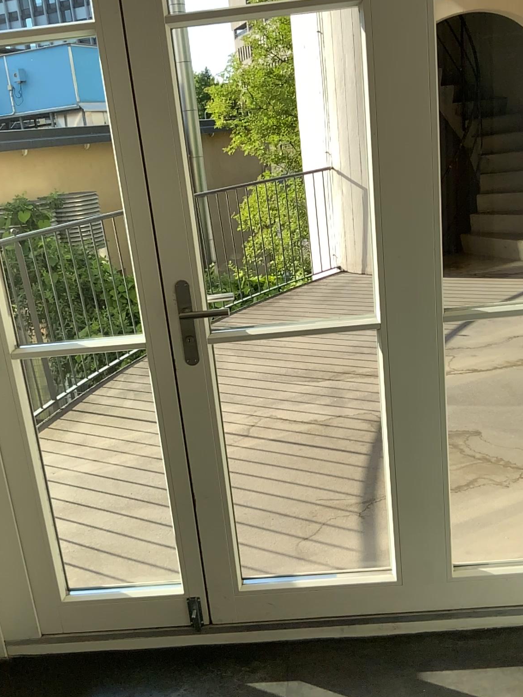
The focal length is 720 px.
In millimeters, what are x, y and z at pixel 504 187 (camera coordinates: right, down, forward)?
(1424, -945, 4208)

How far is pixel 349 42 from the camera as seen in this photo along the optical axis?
68.0 inches

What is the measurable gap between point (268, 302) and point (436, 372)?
0.51m

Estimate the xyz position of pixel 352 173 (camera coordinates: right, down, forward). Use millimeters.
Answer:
(228, -437, 1798)

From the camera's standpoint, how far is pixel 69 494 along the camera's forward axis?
278cm

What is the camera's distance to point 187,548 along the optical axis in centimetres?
211

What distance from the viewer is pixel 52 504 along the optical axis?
2173 mm

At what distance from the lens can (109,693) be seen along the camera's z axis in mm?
2023

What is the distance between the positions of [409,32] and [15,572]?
183 cm

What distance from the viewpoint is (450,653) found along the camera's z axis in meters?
2.04

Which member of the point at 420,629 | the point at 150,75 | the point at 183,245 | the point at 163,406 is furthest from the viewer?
the point at 420,629

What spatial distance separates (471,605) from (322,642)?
45 centimetres

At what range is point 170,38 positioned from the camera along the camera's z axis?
1.71 m

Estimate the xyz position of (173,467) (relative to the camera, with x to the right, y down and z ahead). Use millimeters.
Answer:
(-247, 334, 2025)

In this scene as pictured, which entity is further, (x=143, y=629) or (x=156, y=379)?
(x=143, y=629)

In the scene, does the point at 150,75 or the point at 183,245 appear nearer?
the point at 150,75

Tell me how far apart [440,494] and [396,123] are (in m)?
1.01

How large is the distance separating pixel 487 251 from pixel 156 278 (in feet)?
9.67

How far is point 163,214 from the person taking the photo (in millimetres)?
1816

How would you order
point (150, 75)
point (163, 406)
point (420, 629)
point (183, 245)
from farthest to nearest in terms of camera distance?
1. point (420, 629)
2. point (163, 406)
3. point (183, 245)
4. point (150, 75)

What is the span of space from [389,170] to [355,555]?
149 centimetres

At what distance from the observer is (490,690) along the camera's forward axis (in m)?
1.89

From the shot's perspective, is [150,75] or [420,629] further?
[420,629]
